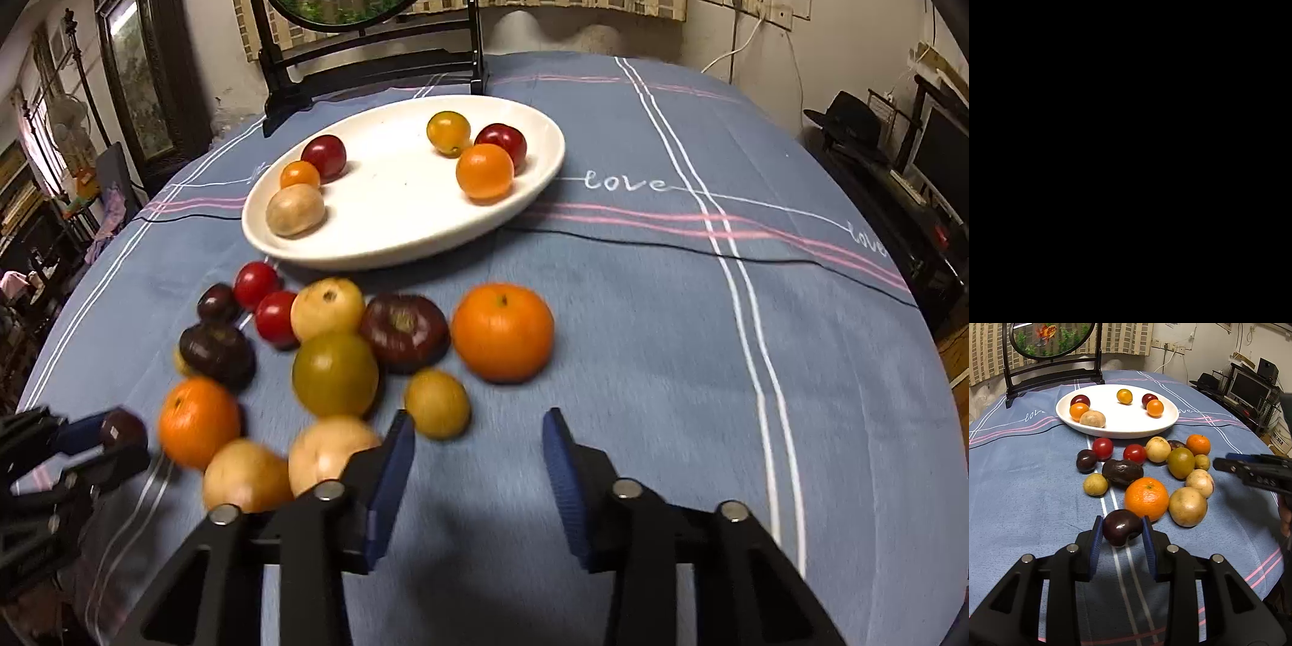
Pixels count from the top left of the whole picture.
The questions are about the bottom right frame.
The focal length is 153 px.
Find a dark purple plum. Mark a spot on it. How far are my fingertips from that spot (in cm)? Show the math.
Where the fingertips would meet: pixel (1121, 520), depth: about 13.1 cm
Dark purple plum: pixel (1122, 530), depth: about 10.7 cm
Forward = object depth - fingertip depth = 10.7 - 13.1 = -2.4 cm
Right of the fingertips: about 0.1 cm
Down from the fingertips: about 0.1 cm
Straight-line distance = sqrt(forward^2 + right^2 + down^2) = sqrt((-2.4)^2 + 0.1^2 + 0.1^2) = 2.4 cm
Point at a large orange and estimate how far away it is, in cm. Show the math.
Location: (1146, 499)
Edge pixels: (1127, 487), (1167, 508)
Size in the image = sqrt((1167 - 1127)^2 + (508 - 487)^2) = 45 px
Physical size: about 4.4 cm
Depth = focal length * physical size / size in the image = 153 * 4.4 / 45 = 15.0 cm
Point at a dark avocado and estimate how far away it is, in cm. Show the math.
Location: (1122, 472)
Edge pixels: (1102, 470), (1143, 475)
Size in the image = sqrt((1143 - 1102)^2 + (475 - 470)^2) = 41 px
Physical size: about 4.5 cm
Depth = focal length * physical size / size in the image = 153 * 4.5 / 41 = 16.8 cm
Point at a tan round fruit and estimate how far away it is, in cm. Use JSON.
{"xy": [1187, 506], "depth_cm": 14.2}
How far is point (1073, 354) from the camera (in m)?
0.740
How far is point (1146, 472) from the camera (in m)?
0.208
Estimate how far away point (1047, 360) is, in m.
0.708
